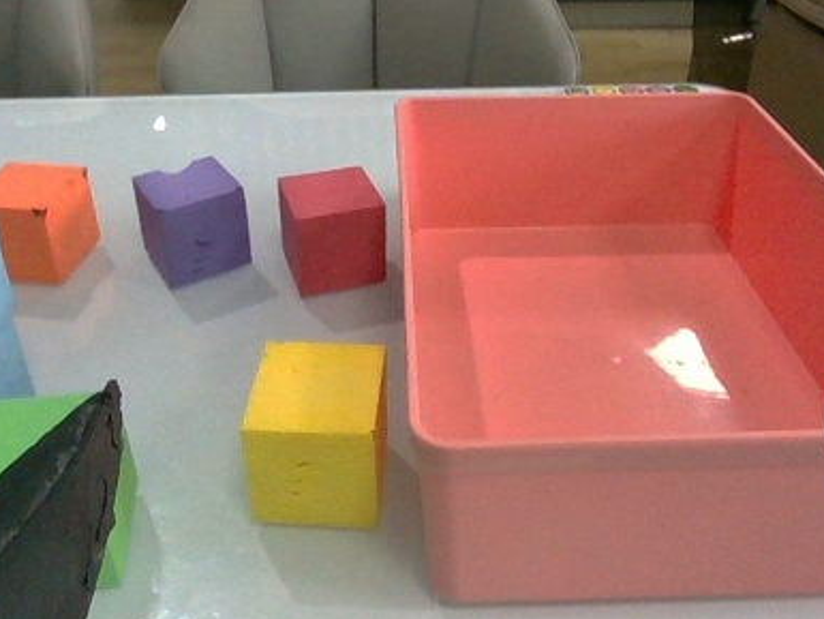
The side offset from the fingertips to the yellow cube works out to 0.035 m left.
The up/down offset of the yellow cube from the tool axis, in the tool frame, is 0.200 m down.
